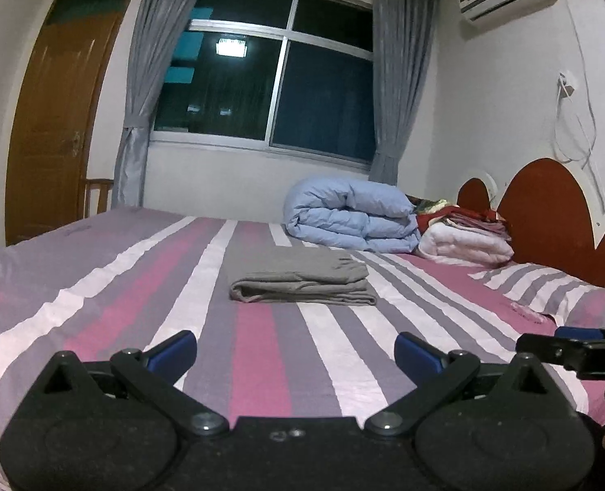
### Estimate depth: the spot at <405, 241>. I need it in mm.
Its depth is about 1180 millimeters.

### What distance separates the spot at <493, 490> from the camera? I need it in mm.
I'd estimate 33 millimeters.

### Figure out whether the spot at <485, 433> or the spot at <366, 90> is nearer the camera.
Looks like the spot at <485, 433>.

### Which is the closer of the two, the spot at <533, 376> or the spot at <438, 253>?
The spot at <533, 376> is closest.

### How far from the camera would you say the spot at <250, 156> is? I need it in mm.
I'd say 1870 millimeters.

